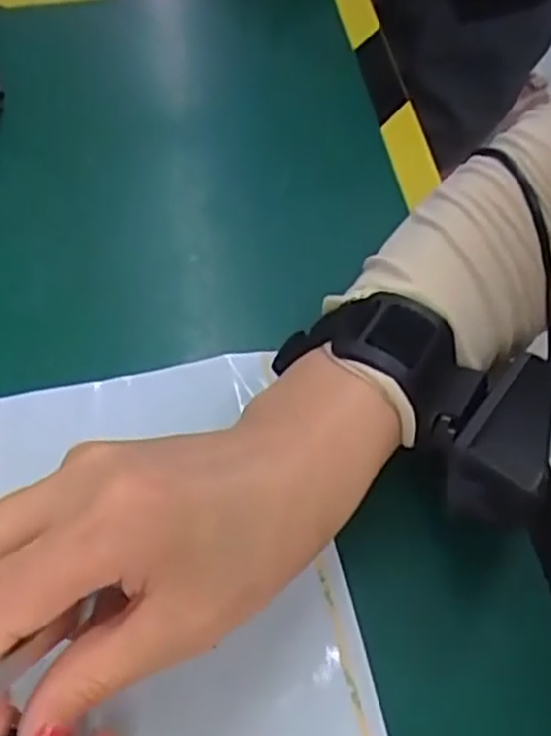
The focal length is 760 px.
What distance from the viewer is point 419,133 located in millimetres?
410

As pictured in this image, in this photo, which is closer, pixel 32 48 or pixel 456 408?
pixel 456 408

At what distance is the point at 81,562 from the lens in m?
0.18

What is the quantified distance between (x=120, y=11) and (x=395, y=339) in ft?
1.24

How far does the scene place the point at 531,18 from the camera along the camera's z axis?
2.460 feet

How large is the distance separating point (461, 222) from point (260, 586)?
0.17m

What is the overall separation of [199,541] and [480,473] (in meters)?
0.10

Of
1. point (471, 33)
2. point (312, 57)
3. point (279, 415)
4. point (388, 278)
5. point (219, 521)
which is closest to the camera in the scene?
point (219, 521)

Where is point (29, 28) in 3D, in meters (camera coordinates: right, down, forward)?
(-0.168, -0.232, 0.500)

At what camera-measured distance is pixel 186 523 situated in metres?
0.20

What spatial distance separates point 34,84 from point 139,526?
0.42 meters

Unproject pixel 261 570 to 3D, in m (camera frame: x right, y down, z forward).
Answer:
(-0.004, 0.057, 0.214)

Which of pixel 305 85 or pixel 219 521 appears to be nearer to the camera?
pixel 219 521

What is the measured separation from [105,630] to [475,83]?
72.5cm

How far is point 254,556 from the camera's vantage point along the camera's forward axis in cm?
21.0

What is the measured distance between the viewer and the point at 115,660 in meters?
0.20

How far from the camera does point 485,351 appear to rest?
294mm

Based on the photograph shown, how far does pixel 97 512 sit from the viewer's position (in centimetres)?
18.7

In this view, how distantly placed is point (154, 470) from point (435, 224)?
16.1 centimetres

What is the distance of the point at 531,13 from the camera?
29.21 inches

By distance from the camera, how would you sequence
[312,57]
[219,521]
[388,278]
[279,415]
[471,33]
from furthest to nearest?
[471,33] > [312,57] > [388,278] > [279,415] > [219,521]

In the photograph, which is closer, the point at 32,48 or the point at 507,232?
the point at 507,232

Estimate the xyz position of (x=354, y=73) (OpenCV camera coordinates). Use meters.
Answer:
(0.048, -0.182, 0.475)
